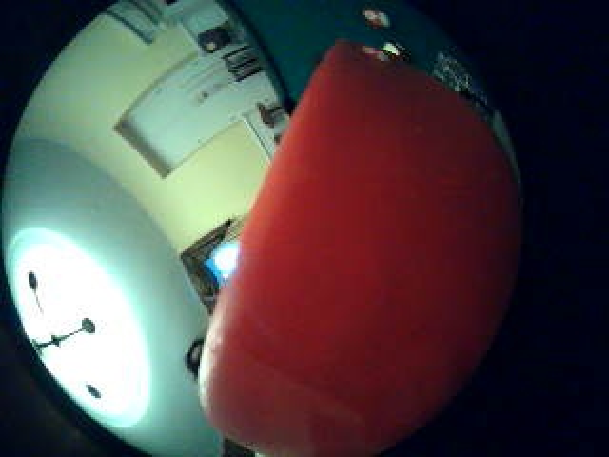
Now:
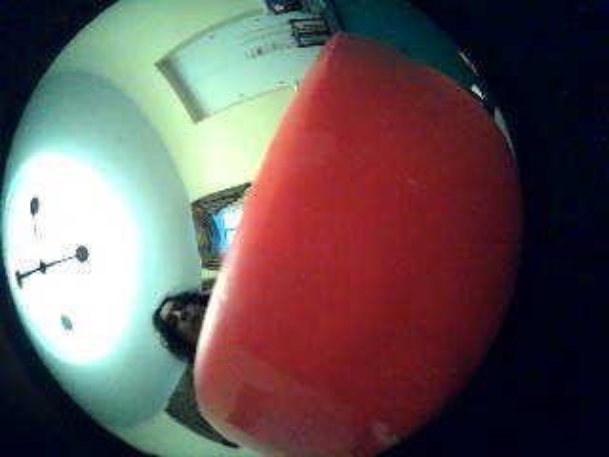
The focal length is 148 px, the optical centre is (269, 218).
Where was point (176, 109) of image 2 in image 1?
[142, 168]
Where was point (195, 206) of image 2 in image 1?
[184, 257]
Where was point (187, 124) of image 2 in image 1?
[156, 181]
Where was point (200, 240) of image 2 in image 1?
[199, 289]
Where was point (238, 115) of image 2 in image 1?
[201, 160]
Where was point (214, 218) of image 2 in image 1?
[206, 263]
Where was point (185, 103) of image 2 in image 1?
[150, 161]
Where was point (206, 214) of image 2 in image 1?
[197, 262]
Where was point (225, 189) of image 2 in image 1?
[208, 233]
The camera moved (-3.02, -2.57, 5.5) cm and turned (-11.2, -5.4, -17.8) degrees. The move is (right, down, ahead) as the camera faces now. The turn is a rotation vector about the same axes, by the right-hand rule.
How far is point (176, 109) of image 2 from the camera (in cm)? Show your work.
Match in image 1: (142, 168)
Lens distortion: too large to triangulate
Depth ≈ 218.3 cm
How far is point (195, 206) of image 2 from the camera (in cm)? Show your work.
Match in image 1: (184, 257)
Lens distortion: too large to triangulate
Depth ≈ 301.4 cm
